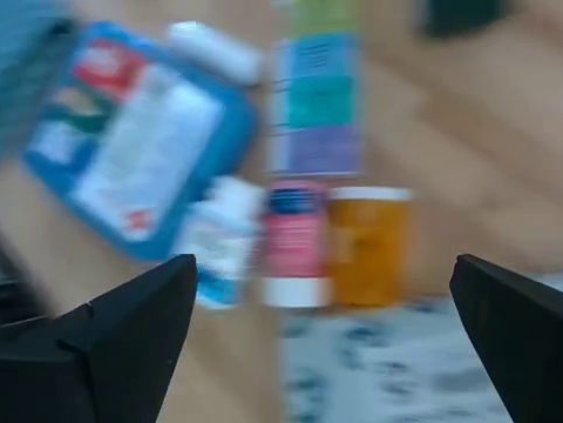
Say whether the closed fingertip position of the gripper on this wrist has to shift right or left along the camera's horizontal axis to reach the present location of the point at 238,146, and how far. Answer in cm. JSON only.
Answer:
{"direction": "left", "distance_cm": 4.5}

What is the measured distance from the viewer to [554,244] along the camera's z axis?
219 mm

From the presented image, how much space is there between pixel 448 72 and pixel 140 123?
8.49 inches

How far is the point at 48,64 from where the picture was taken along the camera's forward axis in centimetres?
35.4

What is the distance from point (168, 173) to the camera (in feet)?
0.866

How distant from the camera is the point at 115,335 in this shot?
67mm

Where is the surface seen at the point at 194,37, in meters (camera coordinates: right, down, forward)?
(-0.066, -0.133, 0.292)

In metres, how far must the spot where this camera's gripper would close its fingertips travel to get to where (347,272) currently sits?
0.119

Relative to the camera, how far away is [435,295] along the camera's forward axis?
237 mm

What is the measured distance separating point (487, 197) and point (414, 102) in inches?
3.10

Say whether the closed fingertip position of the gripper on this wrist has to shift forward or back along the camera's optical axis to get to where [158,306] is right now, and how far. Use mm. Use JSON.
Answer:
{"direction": "back", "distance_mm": 25}

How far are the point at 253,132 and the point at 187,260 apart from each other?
0.621 ft

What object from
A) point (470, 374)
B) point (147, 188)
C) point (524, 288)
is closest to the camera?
point (524, 288)

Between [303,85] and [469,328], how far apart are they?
0.201 meters

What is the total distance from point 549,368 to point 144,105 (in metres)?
0.274

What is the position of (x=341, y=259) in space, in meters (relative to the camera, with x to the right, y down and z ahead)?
(0.036, 0.028, 0.225)

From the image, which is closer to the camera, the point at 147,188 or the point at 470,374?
the point at 470,374

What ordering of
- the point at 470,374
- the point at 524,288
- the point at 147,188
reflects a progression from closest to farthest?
the point at 524,288 → the point at 470,374 → the point at 147,188

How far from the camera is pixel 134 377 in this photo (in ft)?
0.243

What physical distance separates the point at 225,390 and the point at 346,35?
0.260m

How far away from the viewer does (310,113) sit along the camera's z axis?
0.253m

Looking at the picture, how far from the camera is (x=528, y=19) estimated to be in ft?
0.774

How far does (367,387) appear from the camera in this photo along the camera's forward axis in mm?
204

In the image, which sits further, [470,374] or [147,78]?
[147,78]

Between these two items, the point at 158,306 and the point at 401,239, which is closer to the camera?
the point at 158,306

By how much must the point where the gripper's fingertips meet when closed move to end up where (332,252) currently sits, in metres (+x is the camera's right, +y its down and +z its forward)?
(0.016, 0.006, 0.121)

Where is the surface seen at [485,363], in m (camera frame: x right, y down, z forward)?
(0.050, 0.037, 0.091)
